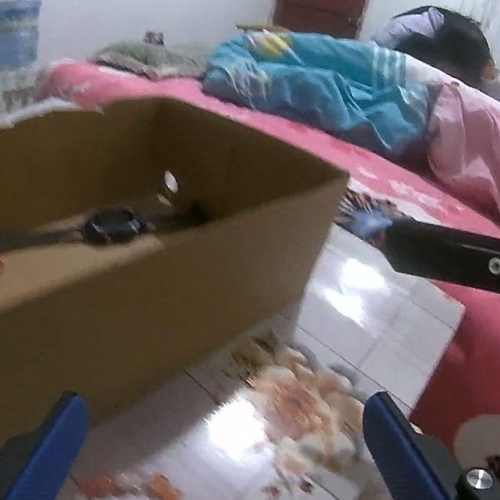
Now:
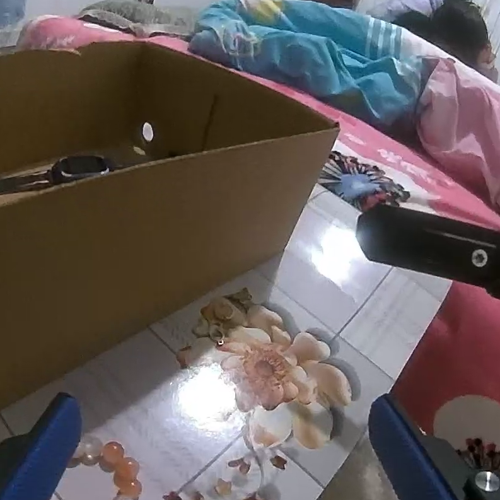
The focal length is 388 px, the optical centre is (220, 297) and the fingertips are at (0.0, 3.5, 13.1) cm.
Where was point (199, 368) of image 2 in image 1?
[232, 405]
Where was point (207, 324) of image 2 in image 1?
[238, 366]
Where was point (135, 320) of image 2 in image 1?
[171, 364]
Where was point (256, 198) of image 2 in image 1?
[279, 252]
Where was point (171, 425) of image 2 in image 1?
[209, 457]
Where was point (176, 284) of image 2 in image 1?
[209, 332]
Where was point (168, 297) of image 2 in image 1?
[200, 341]
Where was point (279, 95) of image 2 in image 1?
[293, 147]
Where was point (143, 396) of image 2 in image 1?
[183, 433]
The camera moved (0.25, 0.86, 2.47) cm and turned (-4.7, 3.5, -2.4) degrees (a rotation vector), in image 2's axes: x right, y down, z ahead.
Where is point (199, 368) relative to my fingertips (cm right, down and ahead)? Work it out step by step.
Match in image 1: (232, 405)
Lens distortion: small
Without the rotation = (232, 405) rotated by (4.7, -3.5, 2.4) degrees = (204, 371)
Parallax in x = 204 - 199 = 5 px, too small to triangulate
Depth ~ 21.6 cm
Right of the camera = (x - centre x) * depth / focal length = (199 - 220) * 21.6 / 388 = -1.2 cm
Down from the camera = (y - centre y) * depth / focal length = (368 - 297) * 21.6 / 388 = 4.0 cm
From the fingertips = (right, down, depth) - fingertips = (-1.2, 4.0, 21.6) - (0.0, 3.5, 13.1) = (-1.2, 0.5, 8.5) cm
Between the fingers? no
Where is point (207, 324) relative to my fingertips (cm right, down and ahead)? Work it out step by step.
Match in image 1: (238, 366)
Lens distortion: small
Without the rotation = (238, 366) rotated by (4.7, -3.5, 2.4) degrees = (212, 334)
Parallax in y = 334 - 324 = 10 px
Pixels from centre = 334 - 297 = 37 px
Depth = (focal length * move down - pixels from centre * move ahead) / parallax = (388 * 0.86 - 37 * 2.47) / 10 = (333.68 - 91.39) / 10 = 242.29 / 10 = 24.2 cm
Right of the camera = (x - centre x) * depth / focal length = (207 - 220) * 24.2 / 388 = -0.8 cm
Down from the camera = (y - centre y) * depth / focal length = (324 - 297) * 24.2 / 388 = 1.7 cm
From the fingertips = (right, down, depth) - fingertips = (-0.8, 1.7, 24.2) - (0.0, 3.5, 13.1) = (-0.8, -1.8, 11.1) cm
Between the fingers? no
